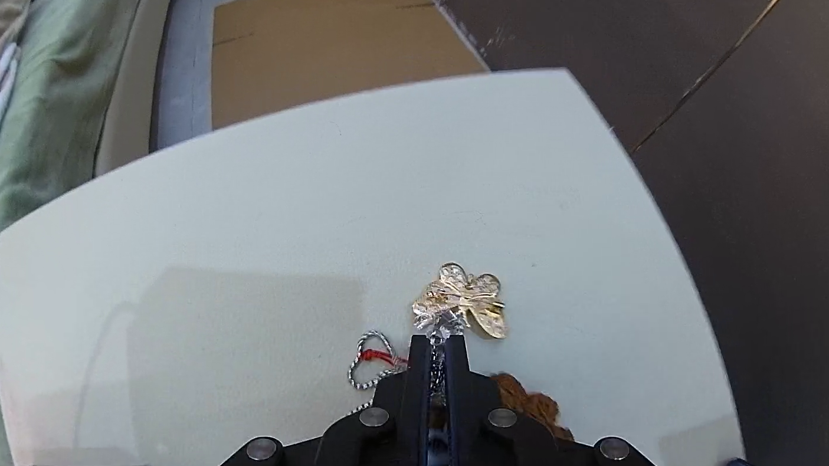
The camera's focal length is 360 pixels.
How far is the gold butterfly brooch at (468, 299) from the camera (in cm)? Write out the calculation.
True size ≈ 3.6 cm
Opposite edges: (422, 291), (503, 305)
Apparent size = √((503 - 422)² + (305 - 291)²) = 82 px
Depth = focal length · true size / apparent size = 360 · 3.6 / 82 = 15.8 cm
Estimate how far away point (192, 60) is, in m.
0.71
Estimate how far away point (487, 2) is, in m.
0.75
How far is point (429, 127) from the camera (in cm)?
19.0
